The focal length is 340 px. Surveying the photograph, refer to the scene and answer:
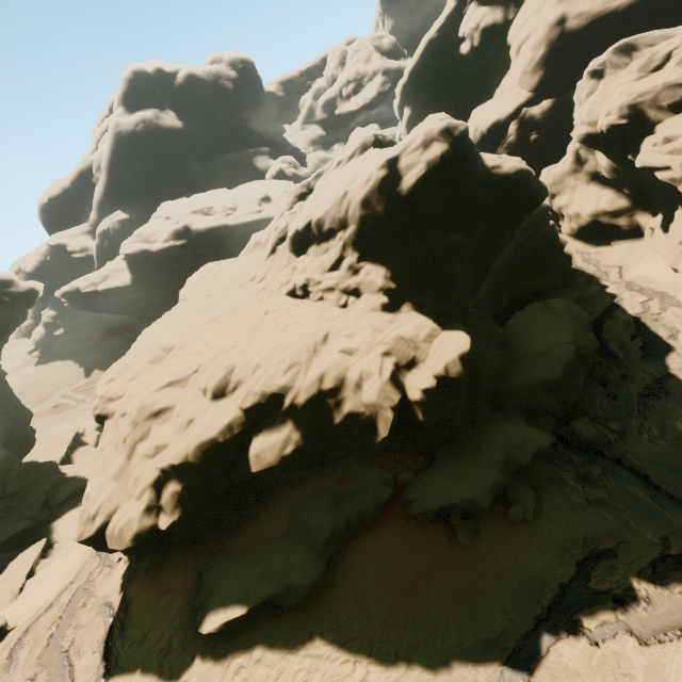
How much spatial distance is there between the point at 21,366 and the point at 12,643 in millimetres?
68000

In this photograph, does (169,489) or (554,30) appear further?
(554,30)

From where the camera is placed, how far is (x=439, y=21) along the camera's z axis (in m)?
35.8

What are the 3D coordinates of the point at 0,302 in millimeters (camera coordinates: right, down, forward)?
(-29813, -3406, 29859)

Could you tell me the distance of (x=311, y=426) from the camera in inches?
419

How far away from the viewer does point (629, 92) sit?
58.7ft

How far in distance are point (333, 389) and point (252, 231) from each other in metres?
40.7

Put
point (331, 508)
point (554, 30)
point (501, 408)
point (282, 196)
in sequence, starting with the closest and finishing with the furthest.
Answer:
point (331, 508), point (501, 408), point (554, 30), point (282, 196)

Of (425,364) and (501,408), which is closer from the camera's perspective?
(425,364)

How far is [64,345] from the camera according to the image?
210 feet

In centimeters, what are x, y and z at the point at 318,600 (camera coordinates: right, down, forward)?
(-69, 784, 1030)

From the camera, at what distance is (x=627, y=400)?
12805mm

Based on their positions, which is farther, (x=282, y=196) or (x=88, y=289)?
(x=282, y=196)

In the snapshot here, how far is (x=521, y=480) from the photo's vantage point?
1130 centimetres

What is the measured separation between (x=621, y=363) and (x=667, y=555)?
8066 mm

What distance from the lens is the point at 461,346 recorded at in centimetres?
1041

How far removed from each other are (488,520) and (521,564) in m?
1.31

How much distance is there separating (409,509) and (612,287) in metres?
18.2

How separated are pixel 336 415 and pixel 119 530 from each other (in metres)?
8.61

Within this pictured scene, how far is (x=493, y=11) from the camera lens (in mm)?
31031

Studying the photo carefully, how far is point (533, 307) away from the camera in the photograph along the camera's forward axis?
55.3ft

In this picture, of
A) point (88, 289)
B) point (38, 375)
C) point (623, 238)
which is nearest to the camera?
point (623, 238)

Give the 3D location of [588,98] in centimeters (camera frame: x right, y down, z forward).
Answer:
(1479, -1447, 2036)
